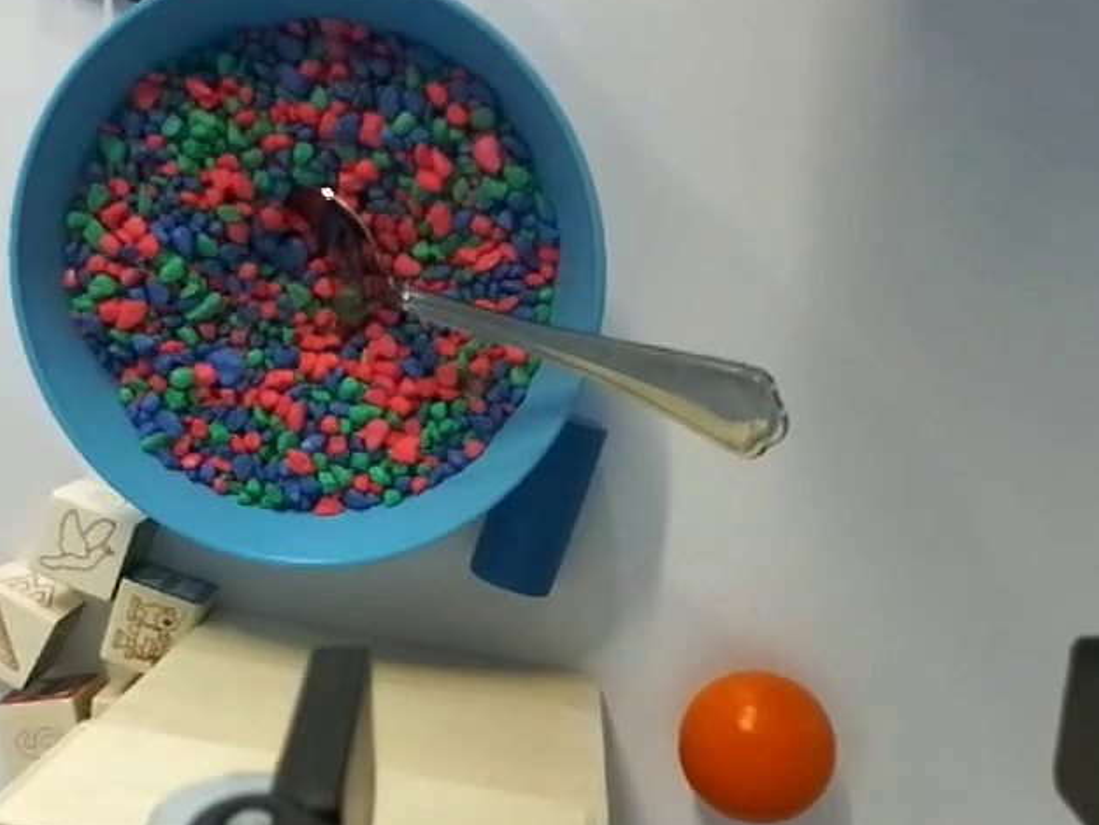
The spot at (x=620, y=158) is 0.0 cm above the table.
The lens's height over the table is 44.9 cm.
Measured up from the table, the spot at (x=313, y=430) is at 3.7 cm.
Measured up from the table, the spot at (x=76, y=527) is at 2.0 cm.
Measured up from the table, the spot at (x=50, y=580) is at 2.3 cm.
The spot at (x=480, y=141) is 4.3 cm above the table.
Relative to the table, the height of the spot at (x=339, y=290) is 2.7 cm.
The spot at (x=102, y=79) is 5.3 cm above the table.
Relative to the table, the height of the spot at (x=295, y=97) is 4.0 cm.
